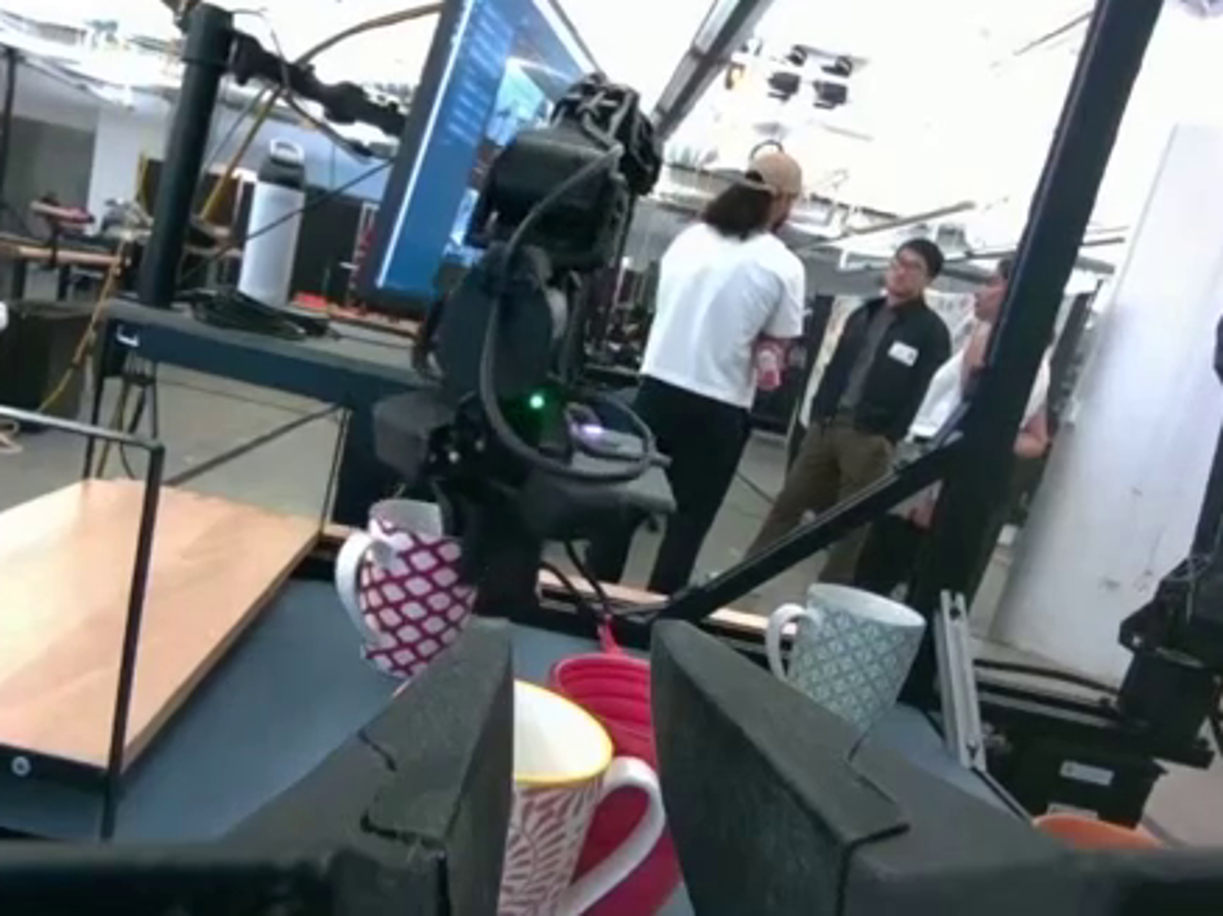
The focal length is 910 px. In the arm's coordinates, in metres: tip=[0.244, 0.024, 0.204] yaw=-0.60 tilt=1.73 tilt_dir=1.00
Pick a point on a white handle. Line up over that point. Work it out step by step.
White handle: pixel (626, 774)
Spot straight below the gripper: below the image
Gap right in the image ≈ 0.064 m
Gap up in the image ≈ 0.220 m
Image right, in the arm's axes = (cos(yaw), sin(yaw)) = (cos(-0.60), sin(-0.60)) = (0.825, -0.565)
Image up, in the arm's axes = (-sin(yaw), cos(yaw)) = (0.565, 0.825)
Move = gap right * image right + gap up * image up = 0.064 * (0.825, -0.565) + 0.220 * (0.565, 0.825) = (0.177, 0.145) m
Goal = tip + move = (0.244, 0.024) + (0.177, 0.145) = (0.421, 0.169) m
Distance to move = sqrt(0.177^2 + 0.145^2) = 0.229 m
Lined up before moving (within 0.02 m)? 0.229 >= 0.02, so no
